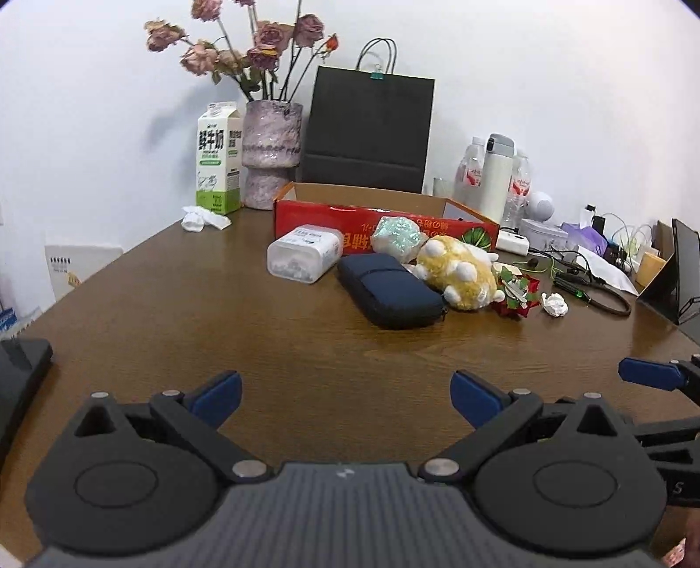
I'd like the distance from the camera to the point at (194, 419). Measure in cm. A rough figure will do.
7

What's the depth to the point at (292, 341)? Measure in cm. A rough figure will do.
26

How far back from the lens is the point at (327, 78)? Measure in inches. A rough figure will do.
23

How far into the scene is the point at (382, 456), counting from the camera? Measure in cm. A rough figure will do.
16

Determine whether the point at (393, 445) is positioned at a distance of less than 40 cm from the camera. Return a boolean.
True

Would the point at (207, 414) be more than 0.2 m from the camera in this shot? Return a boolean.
False

